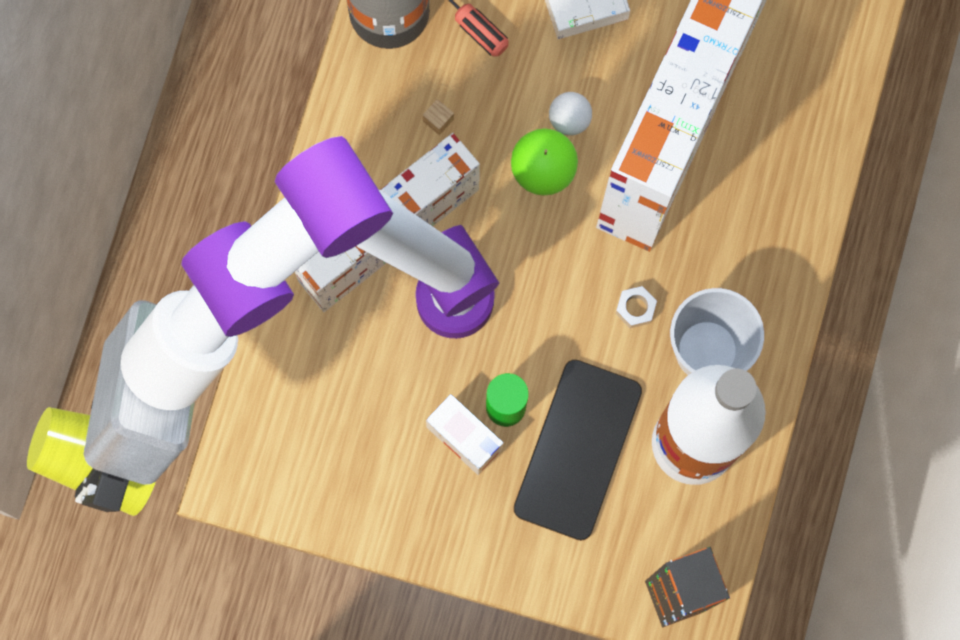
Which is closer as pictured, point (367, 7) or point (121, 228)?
point (367, 7)

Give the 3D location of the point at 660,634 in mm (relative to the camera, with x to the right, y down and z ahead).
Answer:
(159, 278, 1861)

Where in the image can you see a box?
(464, 434)

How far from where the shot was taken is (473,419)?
185.0 centimetres

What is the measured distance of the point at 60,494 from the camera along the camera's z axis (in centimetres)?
274.5

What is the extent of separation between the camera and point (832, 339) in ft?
9.164

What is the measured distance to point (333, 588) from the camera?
8.937ft

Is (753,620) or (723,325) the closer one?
(723,325)

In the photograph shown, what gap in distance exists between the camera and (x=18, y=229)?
7.713ft

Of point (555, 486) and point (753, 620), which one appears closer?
point (555, 486)

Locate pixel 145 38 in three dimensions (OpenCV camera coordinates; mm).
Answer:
(-426, -358, 2681)

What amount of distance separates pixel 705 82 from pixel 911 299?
0.963 metres

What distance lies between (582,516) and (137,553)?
3.346 feet

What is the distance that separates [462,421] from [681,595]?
0.283m

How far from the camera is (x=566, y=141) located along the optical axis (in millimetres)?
1900

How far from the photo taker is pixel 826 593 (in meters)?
2.641

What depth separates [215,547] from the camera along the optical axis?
8.967 ft

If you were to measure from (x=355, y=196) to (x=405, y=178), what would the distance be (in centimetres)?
51.3

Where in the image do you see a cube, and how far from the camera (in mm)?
(438, 117), 1930 mm
